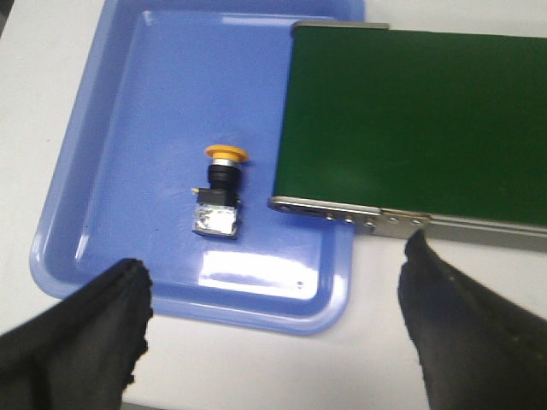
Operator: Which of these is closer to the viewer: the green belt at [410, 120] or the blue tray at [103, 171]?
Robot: green belt
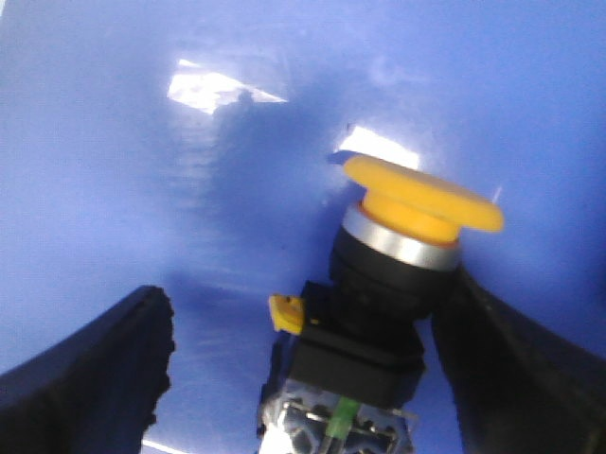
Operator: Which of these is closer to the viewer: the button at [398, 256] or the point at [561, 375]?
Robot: point at [561, 375]
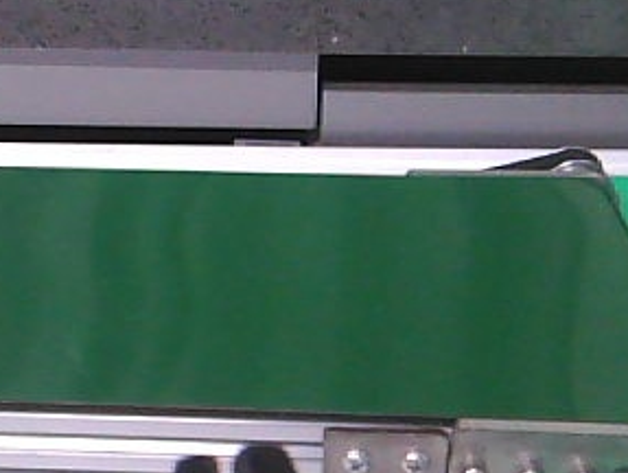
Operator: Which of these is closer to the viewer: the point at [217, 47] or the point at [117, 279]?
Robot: point at [117, 279]
